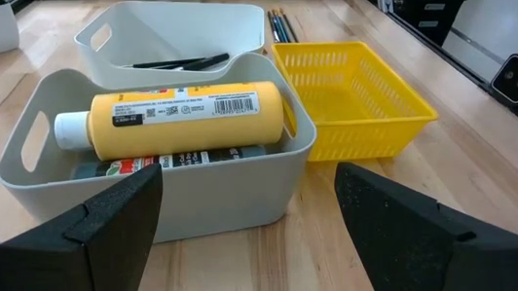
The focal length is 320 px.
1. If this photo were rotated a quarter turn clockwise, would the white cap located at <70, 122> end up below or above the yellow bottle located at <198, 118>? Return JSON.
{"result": "above"}
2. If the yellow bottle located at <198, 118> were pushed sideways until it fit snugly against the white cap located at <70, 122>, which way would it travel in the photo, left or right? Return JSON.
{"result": "left"}
